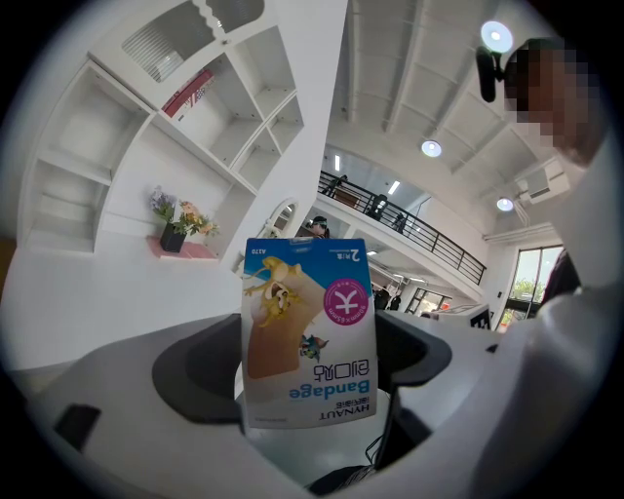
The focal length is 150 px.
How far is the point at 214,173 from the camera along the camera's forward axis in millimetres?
759

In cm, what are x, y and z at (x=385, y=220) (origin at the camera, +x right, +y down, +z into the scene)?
(244.7, -84.5, 438.8)

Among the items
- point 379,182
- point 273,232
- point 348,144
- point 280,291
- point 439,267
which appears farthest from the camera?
point 379,182

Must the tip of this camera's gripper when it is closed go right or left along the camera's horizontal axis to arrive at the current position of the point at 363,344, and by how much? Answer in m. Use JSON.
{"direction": "right", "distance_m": 0.027}

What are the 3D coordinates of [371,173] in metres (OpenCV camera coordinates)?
(2.461, -2.888, 5.202)

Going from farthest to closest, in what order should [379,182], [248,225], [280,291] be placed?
[379,182] > [248,225] > [280,291]

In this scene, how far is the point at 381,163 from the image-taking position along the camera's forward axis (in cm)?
424.1

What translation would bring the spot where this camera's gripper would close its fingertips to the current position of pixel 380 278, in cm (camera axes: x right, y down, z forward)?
(276.5, 117.2, 522.7)

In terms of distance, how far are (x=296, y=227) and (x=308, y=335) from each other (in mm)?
2584

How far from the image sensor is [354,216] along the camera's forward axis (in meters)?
4.290

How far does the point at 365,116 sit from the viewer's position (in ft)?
14.086

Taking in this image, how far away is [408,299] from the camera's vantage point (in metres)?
6.744

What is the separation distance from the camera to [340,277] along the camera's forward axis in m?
0.097

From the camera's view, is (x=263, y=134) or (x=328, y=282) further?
(x=263, y=134)

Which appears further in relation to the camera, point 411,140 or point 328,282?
point 411,140

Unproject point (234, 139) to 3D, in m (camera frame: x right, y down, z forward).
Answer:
(-0.385, -0.551, 0.607)

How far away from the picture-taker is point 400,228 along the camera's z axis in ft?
13.827

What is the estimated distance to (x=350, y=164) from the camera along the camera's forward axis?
5.187m

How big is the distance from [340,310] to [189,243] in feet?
3.539

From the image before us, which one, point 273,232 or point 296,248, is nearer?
point 296,248

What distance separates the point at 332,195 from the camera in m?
4.620

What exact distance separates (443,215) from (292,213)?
5490 millimetres

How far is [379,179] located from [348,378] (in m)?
6.453

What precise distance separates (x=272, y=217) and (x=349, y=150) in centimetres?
440.7

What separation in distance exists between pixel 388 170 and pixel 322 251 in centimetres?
553.9

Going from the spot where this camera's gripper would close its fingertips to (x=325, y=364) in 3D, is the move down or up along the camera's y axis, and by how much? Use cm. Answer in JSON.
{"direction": "down", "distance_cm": 2.1}

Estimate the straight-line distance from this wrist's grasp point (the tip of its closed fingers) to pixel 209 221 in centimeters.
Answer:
70.5
